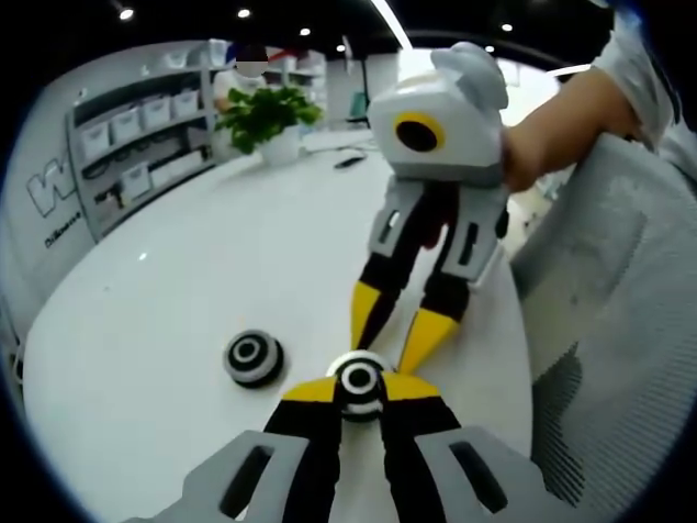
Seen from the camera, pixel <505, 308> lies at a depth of 17 centimetres.
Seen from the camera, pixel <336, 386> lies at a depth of 10 centimetres.
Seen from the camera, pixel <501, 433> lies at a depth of 9 centimetres.
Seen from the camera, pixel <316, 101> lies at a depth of 374 centimetres.
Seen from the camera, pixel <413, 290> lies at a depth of 20 centimetres.
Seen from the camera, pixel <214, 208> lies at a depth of 46 centimetres.
